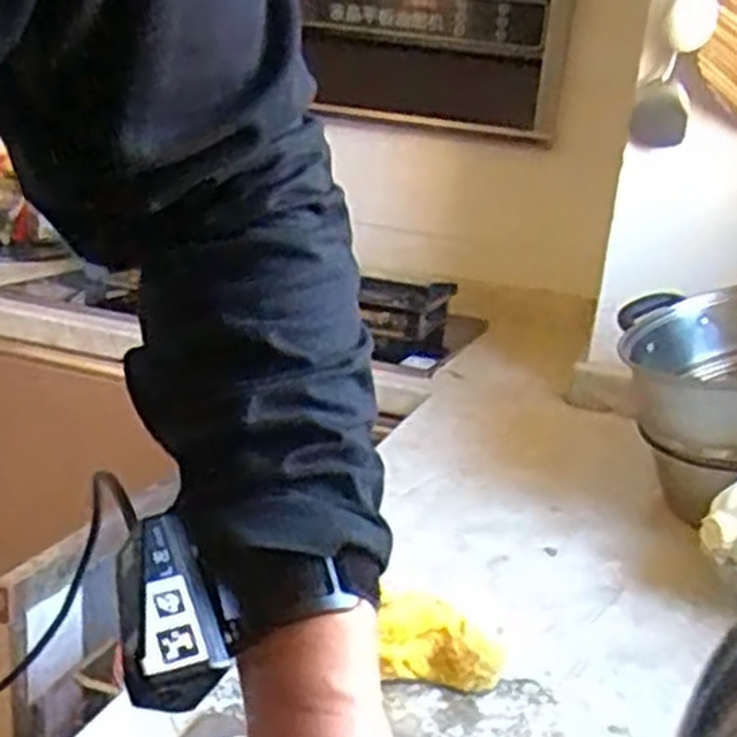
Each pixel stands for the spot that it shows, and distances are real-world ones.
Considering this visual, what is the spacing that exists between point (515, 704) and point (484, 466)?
44.2 centimetres

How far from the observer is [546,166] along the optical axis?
6.309ft

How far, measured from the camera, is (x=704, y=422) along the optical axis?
0.89 meters

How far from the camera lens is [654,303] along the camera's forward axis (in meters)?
1.11

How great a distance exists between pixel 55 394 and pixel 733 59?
126.6cm

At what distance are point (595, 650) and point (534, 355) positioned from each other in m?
1.26

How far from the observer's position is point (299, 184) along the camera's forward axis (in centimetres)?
40.2

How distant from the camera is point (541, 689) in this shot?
638 mm

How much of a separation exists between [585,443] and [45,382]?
101.7 cm

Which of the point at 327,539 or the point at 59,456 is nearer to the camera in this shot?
the point at 327,539

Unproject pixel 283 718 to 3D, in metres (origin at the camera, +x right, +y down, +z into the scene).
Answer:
(-0.031, 0.128, 0.341)

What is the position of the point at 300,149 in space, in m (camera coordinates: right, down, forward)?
(-0.028, -0.091, 0.397)

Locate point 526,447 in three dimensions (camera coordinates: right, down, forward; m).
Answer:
(0.222, 0.111, 1.306)

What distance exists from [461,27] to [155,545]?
5.161 ft

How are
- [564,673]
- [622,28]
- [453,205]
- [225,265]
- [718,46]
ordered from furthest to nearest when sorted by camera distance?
1. [453,205]
2. [622,28]
3. [718,46]
4. [564,673]
5. [225,265]

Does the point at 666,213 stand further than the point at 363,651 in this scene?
Yes

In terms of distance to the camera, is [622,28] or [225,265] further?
[622,28]

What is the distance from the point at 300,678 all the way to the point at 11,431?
1514 mm

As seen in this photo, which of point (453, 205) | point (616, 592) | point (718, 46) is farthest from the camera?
point (453, 205)

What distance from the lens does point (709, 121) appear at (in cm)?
120.9

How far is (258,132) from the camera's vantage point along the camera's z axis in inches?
14.63

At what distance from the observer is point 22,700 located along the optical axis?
867mm

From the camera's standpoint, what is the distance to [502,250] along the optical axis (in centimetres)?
200.2
